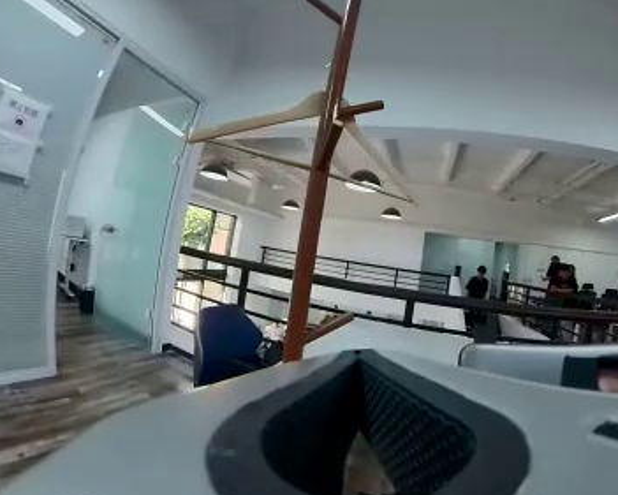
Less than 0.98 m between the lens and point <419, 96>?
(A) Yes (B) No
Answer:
(B) No
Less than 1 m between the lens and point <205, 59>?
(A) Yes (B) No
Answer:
(B) No
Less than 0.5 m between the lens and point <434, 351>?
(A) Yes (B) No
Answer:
(B) No
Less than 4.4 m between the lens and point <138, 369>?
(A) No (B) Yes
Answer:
(B) Yes
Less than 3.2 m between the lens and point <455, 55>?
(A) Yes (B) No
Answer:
(A) Yes
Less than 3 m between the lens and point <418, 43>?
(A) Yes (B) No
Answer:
(A) Yes
